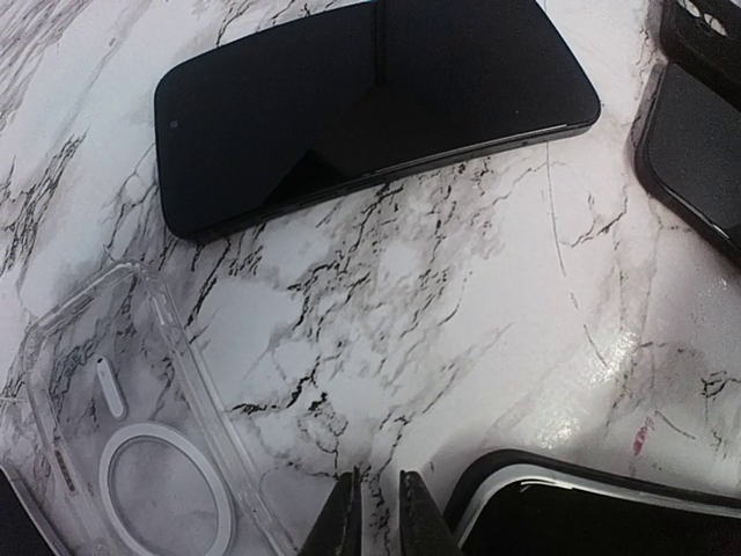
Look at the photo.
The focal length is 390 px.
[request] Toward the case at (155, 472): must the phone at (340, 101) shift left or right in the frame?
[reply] left
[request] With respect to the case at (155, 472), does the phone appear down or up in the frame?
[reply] up
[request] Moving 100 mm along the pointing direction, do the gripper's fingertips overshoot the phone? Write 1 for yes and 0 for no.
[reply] 1
